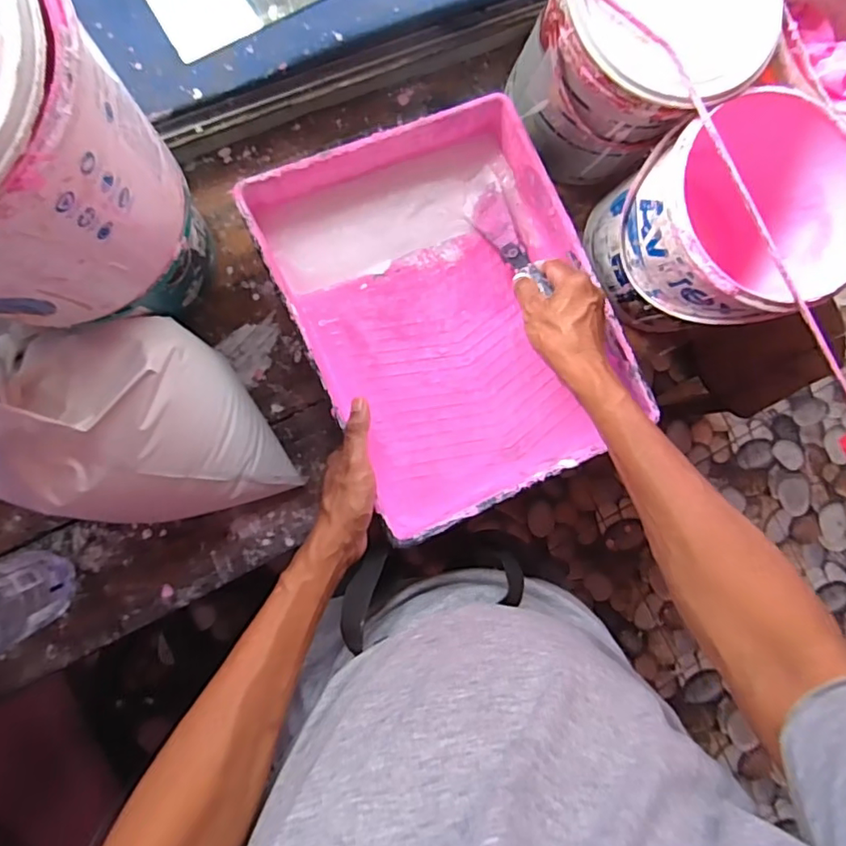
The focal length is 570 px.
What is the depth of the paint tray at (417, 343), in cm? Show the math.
Opposite edges: (368, 136), (532, 486)
Physical size ≈ 37.3 cm
Size in the image = √((532 − 368)² + (486 − 136)²) = 387 px
Depth = focal length × physical size / size in the image = 570 × 37.3 / 387 = 54.9 cm
